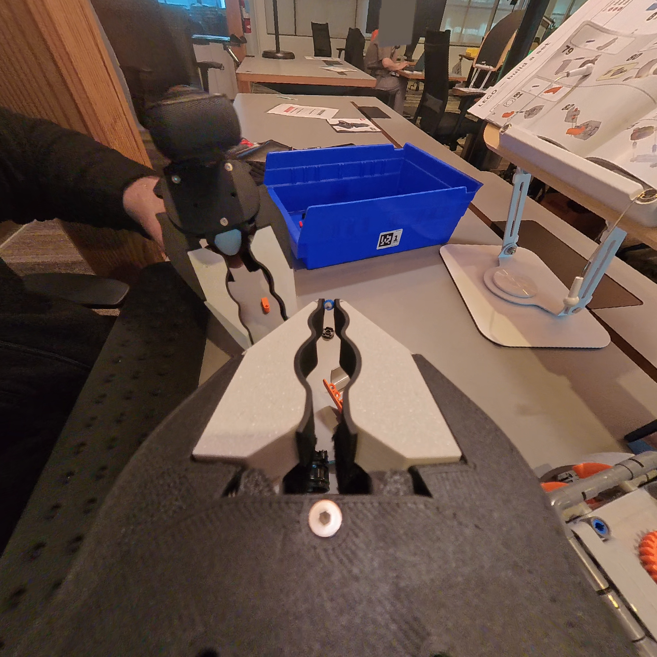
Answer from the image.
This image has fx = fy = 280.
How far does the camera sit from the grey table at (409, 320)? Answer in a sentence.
Seen from the camera, the grey table at (409, 320) lies at a depth of 36.1 centimeters.
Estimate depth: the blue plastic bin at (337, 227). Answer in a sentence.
Along the camera's viewing axis, the blue plastic bin at (337, 227) is 37.6 centimeters out.
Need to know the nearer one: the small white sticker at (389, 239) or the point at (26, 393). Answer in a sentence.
Between the point at (26, 393) and the small white sticker at (389, 239), the nearer to the camera turns out to be the point at (26, 393).
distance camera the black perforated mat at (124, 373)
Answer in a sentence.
The distance between the lens and the black perforated mat at (124, 373) is 26.4 centimeters.
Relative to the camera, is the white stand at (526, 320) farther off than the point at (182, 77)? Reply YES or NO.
NO
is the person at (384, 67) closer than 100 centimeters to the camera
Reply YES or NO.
NO
